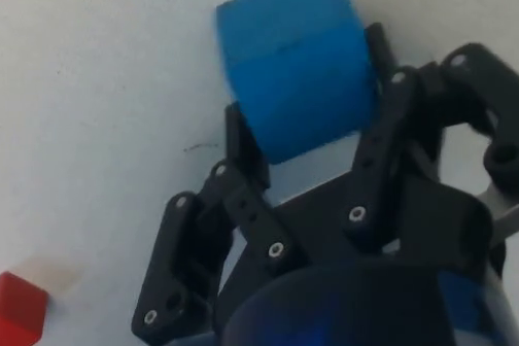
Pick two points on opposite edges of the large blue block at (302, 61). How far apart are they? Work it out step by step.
True size: about 4.7 cm
Edges: (234, 90), (363, 37)
Size in pixels = sqrt((363 - 234)^2 + (90 - 37)^2) = 139 px
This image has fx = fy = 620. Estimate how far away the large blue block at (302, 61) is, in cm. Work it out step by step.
Depth = focal length * true size / size in pixels = 620 * 4.7 / 139 = 21.0 cm
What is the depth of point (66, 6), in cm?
24.5
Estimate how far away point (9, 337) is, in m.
0.317
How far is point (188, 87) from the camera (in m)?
0.275
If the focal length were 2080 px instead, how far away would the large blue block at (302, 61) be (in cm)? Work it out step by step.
Depth = focal length * true size / size in pixels = 2080 * 4.7 / 139 = 70.3 cm
